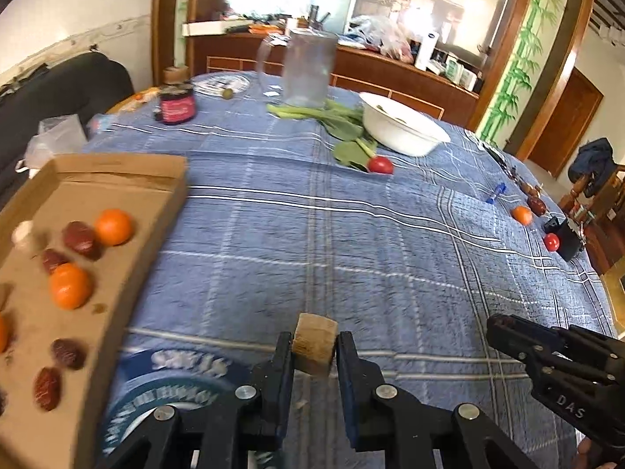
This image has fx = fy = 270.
Determine the physical width of the pale tan chunk. Round it.
Answer: Close to 2 cm.
The cardboard tray and the pale tan chunk: which of them is farther from the lens?
Answer: Farther: the cardboard tray
